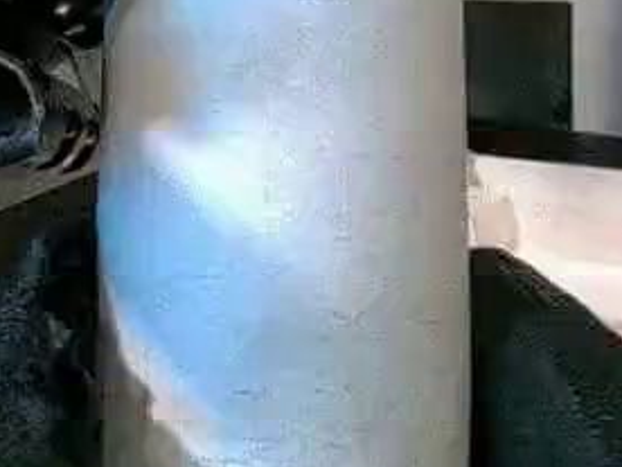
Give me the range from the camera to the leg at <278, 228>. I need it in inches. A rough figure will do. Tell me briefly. Approximately 3 inches.
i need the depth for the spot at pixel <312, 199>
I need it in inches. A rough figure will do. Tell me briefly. The depth is 3 inches.
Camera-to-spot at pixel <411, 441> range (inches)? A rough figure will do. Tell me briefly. It's roughly 3 inches from the lens.
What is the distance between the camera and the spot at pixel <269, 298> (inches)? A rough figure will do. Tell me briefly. Around 3 inches.
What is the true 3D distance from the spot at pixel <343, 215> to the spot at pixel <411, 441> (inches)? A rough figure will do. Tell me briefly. About 1 inch apart.
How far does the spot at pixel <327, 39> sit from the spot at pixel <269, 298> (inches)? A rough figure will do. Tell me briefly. I get 1 inch.
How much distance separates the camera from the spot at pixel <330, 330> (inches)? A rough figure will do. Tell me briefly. About 3 inches.
